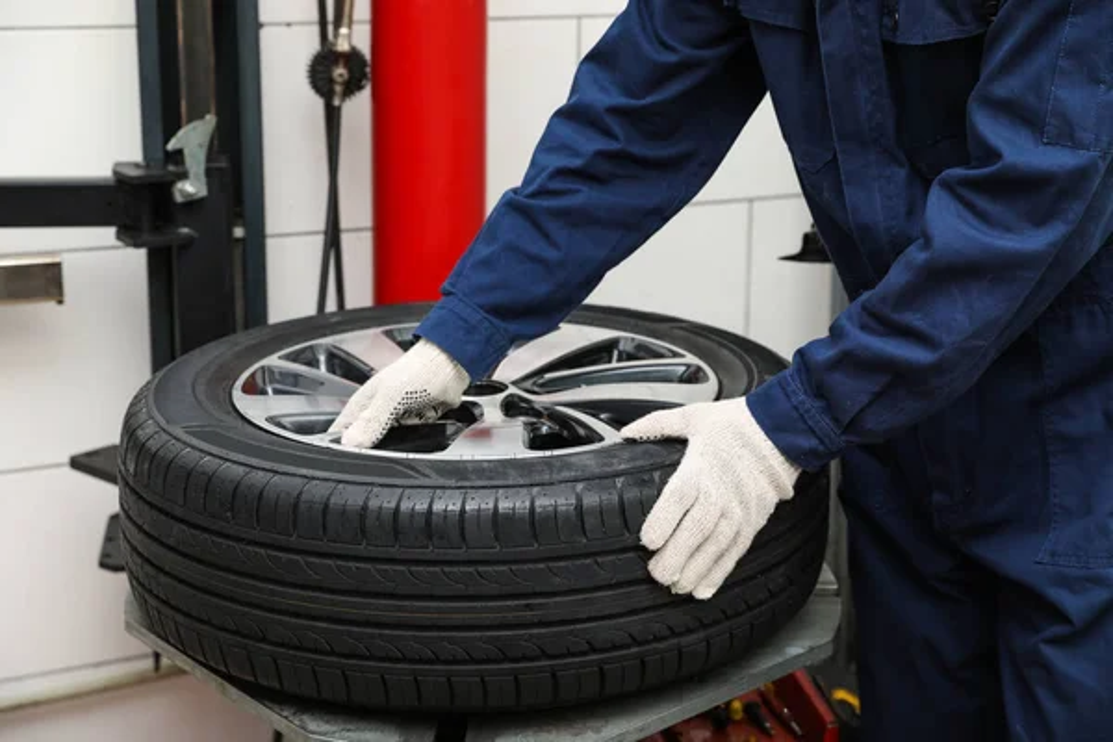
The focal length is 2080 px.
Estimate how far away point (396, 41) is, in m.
2.45
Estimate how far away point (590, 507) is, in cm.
185.9
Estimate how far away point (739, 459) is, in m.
1.90
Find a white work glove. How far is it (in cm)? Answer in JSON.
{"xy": [711, 494], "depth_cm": 188.0}
